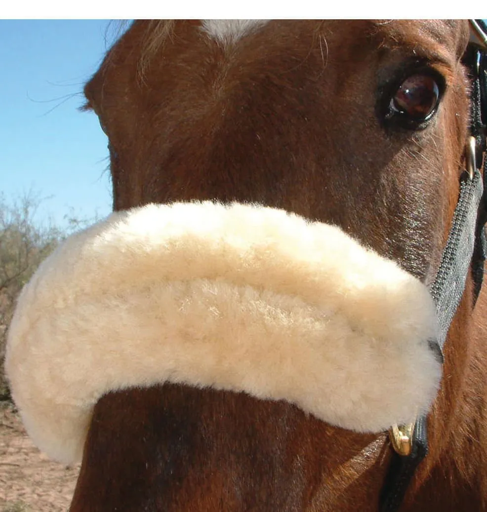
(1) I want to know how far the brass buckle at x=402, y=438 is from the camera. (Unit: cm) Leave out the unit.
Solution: 52.2
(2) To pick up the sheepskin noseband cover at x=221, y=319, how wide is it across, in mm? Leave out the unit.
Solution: 100
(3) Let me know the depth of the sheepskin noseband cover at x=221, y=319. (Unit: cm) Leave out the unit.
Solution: 45.8
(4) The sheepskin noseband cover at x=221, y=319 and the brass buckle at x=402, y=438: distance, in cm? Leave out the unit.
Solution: 14.9
